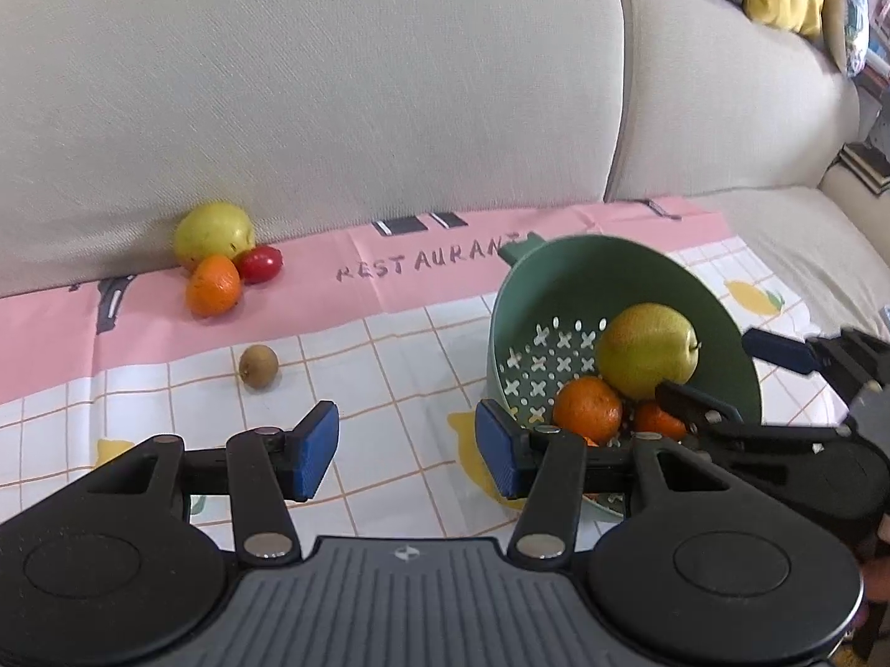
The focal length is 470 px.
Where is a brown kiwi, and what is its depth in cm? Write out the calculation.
Position in the image: (259, 365)
Opposite edges: (258, 344), (258, 391)
Size in the image = 391 - 344 = 47 px
Actual size ~ 3.1 cm
Distance = focal length * actual size / size in the image = 470 * 3.1 / 47 = 31.0 cm
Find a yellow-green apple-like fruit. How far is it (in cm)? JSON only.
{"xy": [213, 231], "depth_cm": 33.8}
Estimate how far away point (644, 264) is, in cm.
30.8
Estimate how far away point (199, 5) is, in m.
0.285
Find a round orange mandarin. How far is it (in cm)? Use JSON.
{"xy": [213, 286], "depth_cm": 31.1}
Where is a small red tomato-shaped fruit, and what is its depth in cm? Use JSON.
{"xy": [261, 262], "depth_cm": 35.0}
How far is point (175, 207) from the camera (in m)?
0.356
